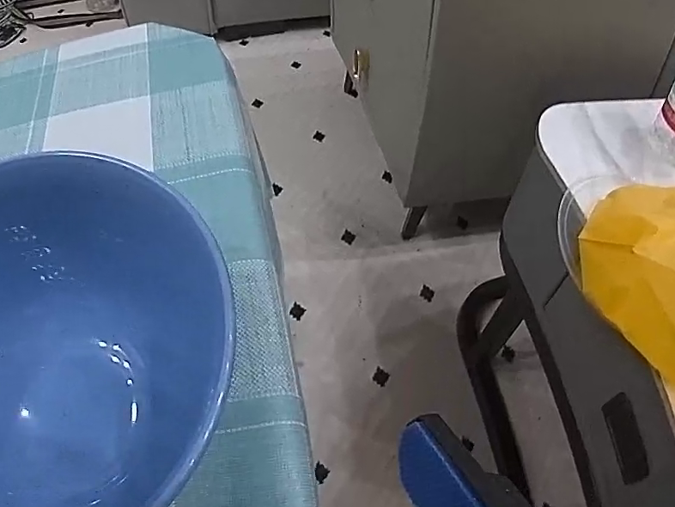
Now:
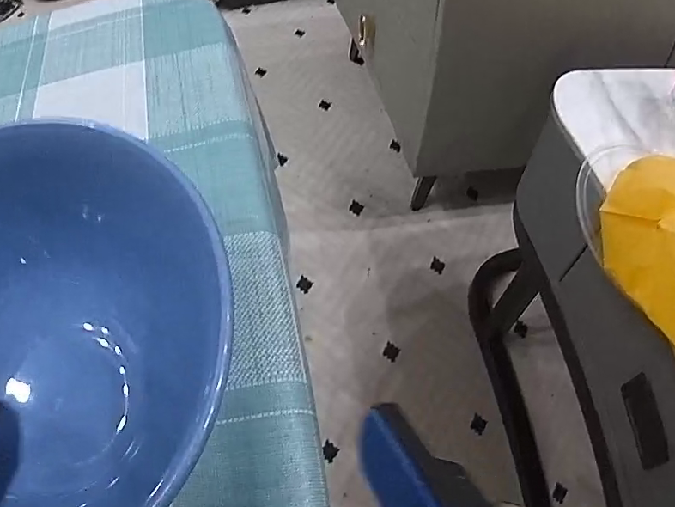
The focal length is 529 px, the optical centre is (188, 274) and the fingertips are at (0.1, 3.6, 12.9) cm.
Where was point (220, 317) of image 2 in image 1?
[223, 336]
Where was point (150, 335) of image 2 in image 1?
[157, 353]
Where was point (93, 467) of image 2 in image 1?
[101, 471]
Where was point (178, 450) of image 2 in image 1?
[180, 456]
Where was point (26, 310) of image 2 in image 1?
[38, 330]
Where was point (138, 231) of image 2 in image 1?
[145, 257]
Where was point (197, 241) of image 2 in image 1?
[203, 265]
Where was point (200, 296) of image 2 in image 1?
[204, 317]
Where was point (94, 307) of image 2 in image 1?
[103, 327]
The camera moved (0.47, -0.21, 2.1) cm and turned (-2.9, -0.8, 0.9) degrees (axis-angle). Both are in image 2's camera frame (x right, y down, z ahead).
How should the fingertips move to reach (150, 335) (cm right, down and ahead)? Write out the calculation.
Same point in image 1: (157, 353)
Lens distortion: small
Without the rotation = (157, 353) rotated by (2.9, 0.8, -0.9) degrees = (166, 326)
Shift in x = 166 − 150 = 16 px
Pixels from centre = 166 − 188 = -22 px
Depth = (focal length × move right − pixels from centre × move ahead) ÷ shift = (529 × 0.47 − (-22) × 2.1) ÷ 16 = (248.63 − (-46.2)) ÷ 16 = 294.83 ÷ 16 = 18.4 cm
Right of the camera = (x − centre x) × depth ÷ focal length = (150 − 188) × 18.4 ÷ 529 = -1.3 cm
Down from the camera = (y − centre y) × depth ÷ focal length = (335 − 274) × 18.4 ÷ 529 = 2.1 cm
Offset = (right, down, depth) − fingertips = (-1.3, 2.1, 18.4) − (0.1, 3.6, 12.9) = (-1.4, -1.5, 5.5) cm
Would the fingertips close on that exact spot? no
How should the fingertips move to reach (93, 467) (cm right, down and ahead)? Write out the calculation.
Same point in image 1: (101, 471)
Lens distortion: small
Without the rotation = (101, 471) rotated by (2.9, 0.8, -0.9) degrees = (113, 442)
Shift in y = 442 − 467 = -25 px
Pixels from centre = 442 − 274 = 168 px
Depth = (focal length × move down − pixels from centre × move ahead) ÷ shift = (529 × (-0.21) − 168 × 2.1) ÷ (-25) = (-111.09 − 352.8) ÷ (-25) = -463.89 ÷ (-25) = 18.6 cm
Right of the camera ≈ -3.6 cm
Down from the camera ≈ 7.2 cm
Offset = (right, down, depth) − fingertips = (-3.6, 7.2, 18.6) − (0.1, 3.6, 12.9) = (-3.7, 3.6, 5.7) cm
Would the fingertips close on that exact spot? no
